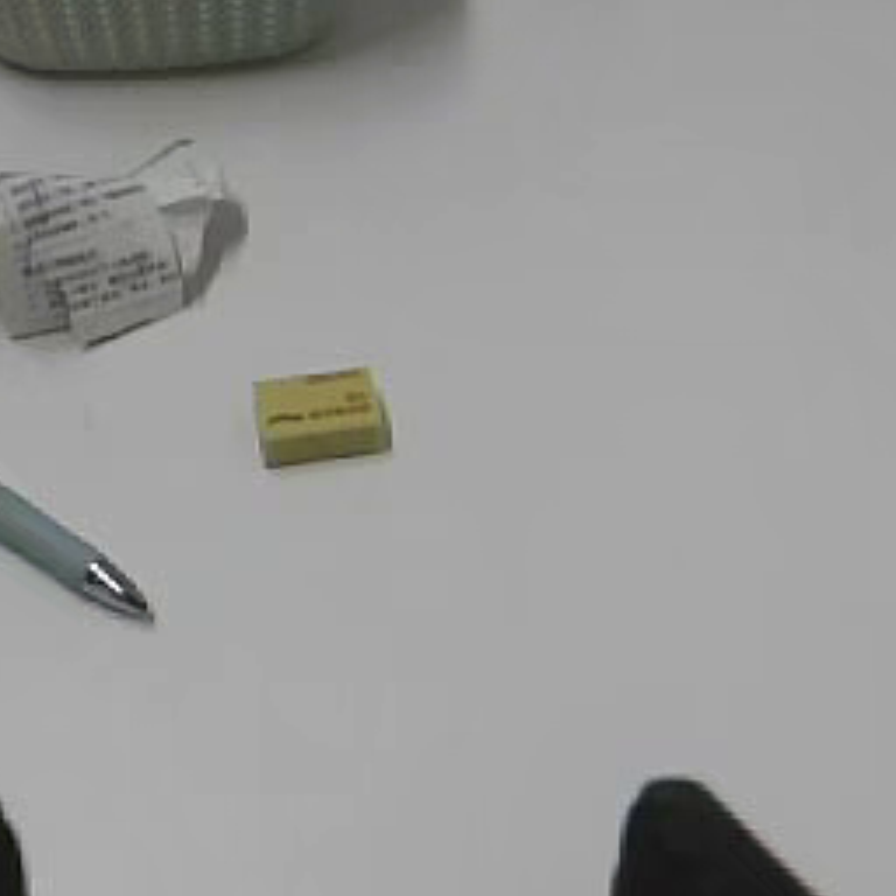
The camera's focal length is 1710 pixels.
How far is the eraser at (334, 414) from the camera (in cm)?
43.4
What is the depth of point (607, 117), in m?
0.525
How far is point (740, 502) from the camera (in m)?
0.432
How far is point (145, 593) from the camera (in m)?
0.418
